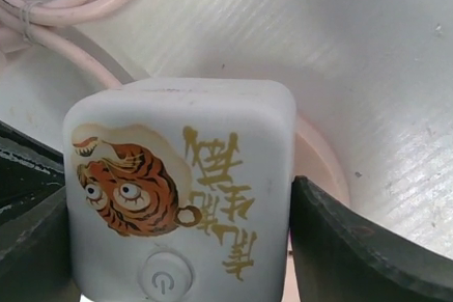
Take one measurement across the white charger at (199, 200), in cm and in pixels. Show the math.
Actual size ≈ 5.7 cm
Edge pixels: (67, 194), (288, 204)
Size in pixels = √((288 - 67)² + (204 - 194)²) = 221 px
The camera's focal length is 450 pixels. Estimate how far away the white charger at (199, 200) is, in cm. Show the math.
Distance = focal length · actual size / size in pixels = 450 · 5.7 / 221 = 11.6 cm
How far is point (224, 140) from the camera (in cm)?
10.8
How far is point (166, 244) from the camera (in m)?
0.116
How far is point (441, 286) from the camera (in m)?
0.064
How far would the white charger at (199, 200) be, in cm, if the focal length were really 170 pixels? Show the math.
Distance = focal length · actual size / size in pixels = 170 · 5.7 / 221 = 4.4 cm
